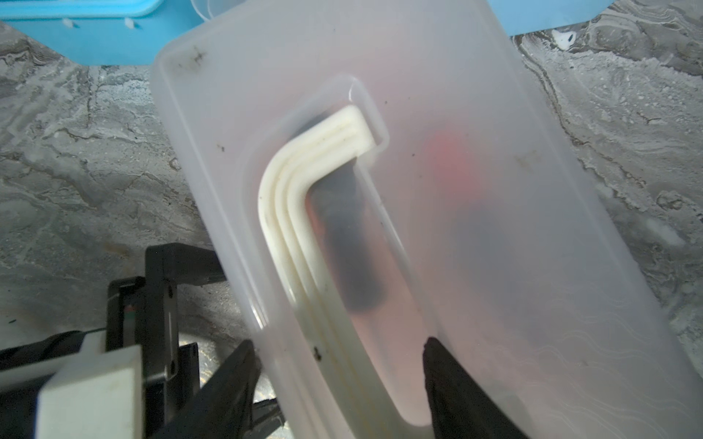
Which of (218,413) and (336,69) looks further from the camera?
(336,69)

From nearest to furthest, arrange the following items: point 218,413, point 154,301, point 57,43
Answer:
1. point 218,413
2. point 154,301
3. point 57,43

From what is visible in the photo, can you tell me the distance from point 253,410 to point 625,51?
418 mm

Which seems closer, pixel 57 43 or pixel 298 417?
pixel 298 417

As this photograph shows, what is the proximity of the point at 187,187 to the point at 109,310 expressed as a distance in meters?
0.12

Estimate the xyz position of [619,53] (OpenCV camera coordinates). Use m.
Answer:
(0.250, -0.136, 0.221)

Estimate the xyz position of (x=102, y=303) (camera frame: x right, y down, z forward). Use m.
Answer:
(-0.216, 0.074, 0.222)

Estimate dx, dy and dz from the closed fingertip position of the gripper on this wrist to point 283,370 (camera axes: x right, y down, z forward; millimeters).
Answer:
(-24, 6, 1)

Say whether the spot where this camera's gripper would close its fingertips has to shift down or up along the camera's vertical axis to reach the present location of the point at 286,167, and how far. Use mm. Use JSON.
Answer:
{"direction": "up", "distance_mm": 69}

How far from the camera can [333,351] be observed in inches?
3.78

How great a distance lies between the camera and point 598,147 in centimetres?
21.5

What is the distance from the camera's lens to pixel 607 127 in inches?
8.52

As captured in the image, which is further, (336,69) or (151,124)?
(151,124)

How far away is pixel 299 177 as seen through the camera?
0.321 ft

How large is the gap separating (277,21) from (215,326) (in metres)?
0.22

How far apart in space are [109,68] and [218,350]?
0.28 metres

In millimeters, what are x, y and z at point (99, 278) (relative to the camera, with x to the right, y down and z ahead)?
(-221, 54, 224)

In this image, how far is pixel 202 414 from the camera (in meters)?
0.06

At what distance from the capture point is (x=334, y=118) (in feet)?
0.31

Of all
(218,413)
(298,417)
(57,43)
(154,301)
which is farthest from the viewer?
(57,43)

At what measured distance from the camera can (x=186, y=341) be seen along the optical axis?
8.56 inches

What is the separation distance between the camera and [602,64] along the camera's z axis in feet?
0.72

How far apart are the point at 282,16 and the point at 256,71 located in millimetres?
27

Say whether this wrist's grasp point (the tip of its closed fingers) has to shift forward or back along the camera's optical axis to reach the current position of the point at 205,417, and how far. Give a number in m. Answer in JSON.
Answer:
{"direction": "back", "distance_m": 0.034}

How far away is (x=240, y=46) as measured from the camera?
101mm

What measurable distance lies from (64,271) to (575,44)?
506 millimetres

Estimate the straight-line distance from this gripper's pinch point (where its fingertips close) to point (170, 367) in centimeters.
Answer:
10.1
